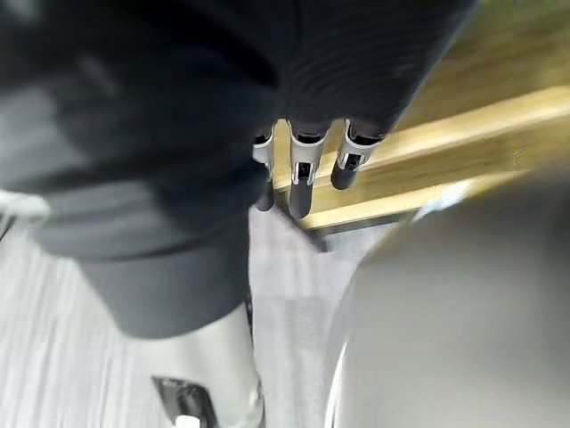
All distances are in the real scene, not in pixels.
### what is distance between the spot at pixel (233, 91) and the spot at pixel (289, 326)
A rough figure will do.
The spot at pixel (289, 326) lies at a distance from the spot at pixel (233, 91) of about 588 mm.

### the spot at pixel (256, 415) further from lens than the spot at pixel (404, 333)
No.

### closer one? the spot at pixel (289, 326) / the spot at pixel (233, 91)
In this photo, of the spot at pixel (289, 326) and the spot at pixel (233, 91), the one closer to the camera is the spot at pixel (233, 91).

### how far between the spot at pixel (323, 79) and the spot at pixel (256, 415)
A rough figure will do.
In the real scene, the spot at pixel (323, 79) and the spot at pixel (256, 415) are separated by 91 mm, point to point.

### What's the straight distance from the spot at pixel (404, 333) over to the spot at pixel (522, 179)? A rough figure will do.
Taking depth into account, the spot at pixel (404, 333) and the spot at pixel (522, 179) are 117 mm apart.

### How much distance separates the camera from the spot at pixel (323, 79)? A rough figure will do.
The spot at pixel (323, 79) sits 63 mm from the camera.

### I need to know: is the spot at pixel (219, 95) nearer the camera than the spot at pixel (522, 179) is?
Yes.

